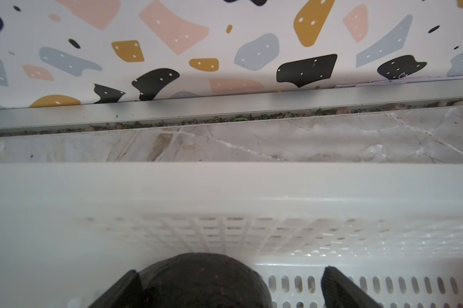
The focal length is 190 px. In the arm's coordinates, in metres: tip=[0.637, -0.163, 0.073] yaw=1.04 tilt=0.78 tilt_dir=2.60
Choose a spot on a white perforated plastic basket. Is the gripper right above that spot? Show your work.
White perforated plastic basket: at (431, 266)
Where the gripper would land: (228, 266)
Offset right in the image ≈ 0.157 m
Offset up in the image ≈ -0.002 m
Image right, in the arm's axes = (cos(yaw), sin(yaw)) = (cos(1.04), sin(1.04)) = (0.506, 0.862)
Image up, in the arm's axes = (-sin(yaw), cos(yaw)) = (-0.862, 0.506)
Move = offset right × image right + offset up × image up = 0.157 × (0.506, 0.862) + (-0.002) × (-0.862, 0.506) = (0.081, 0.134) m
Target = tip + move = (0.637, -0.163) + (0.081, 0.134) = (0.718, -0.029) m
Distance to move = √(0.081² + 0.134²) = 0.157 m
Lined up (within 0.02 m)? 0.157 ≥ 0.02, so no
